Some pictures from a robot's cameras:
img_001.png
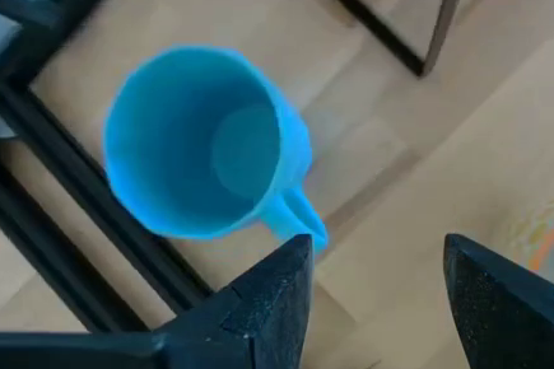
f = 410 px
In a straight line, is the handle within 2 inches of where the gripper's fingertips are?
no
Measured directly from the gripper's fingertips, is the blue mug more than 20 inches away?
no
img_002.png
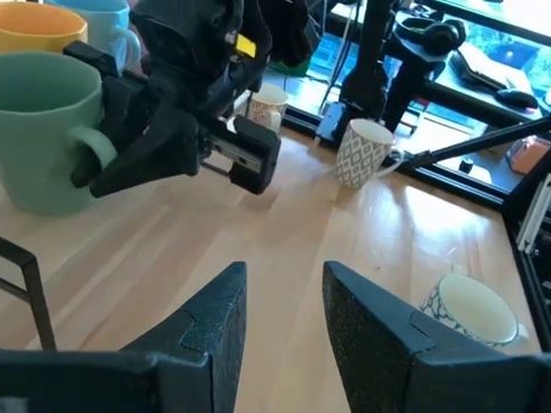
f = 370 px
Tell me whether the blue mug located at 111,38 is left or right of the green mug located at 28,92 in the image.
right
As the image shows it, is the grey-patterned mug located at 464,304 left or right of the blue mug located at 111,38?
right
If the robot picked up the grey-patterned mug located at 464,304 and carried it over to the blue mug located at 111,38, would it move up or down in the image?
up
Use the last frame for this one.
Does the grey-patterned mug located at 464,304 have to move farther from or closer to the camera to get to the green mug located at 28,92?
closer
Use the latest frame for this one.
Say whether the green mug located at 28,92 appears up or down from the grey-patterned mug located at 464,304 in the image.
up
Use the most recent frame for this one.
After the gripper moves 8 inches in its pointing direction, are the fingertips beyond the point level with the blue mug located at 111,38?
no
